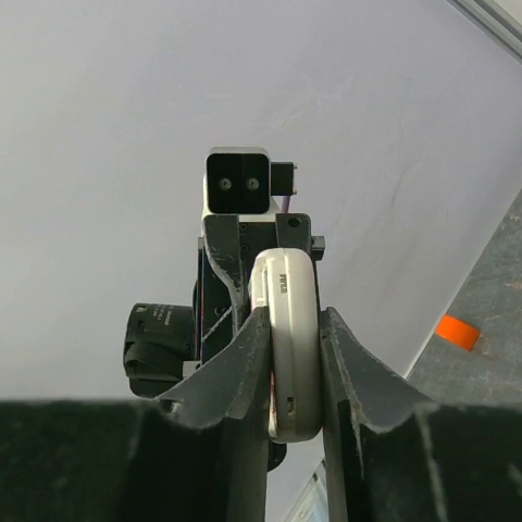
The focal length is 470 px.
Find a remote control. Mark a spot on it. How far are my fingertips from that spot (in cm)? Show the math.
Where the fingertips would meet: pixel (297, 315), depth ≈ 15.0 cm
Remote control: pixel (290, 299), depth ≈ 12.7 cm
Forward = object depth − fingertip depth = 12.7 − 15.0 = -2.3 cm
Right of the fingertips ≈ -0.1 cm
Down from the fingertips ≈ -0.7 cm
Straight-line distance = √(forward² + right² + down²) = √((-2.3)² + (-0.1)² + (-0.7)²) = 2.4 cm
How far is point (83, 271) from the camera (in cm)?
68.5
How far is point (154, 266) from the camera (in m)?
0.706
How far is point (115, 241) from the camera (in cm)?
68.7
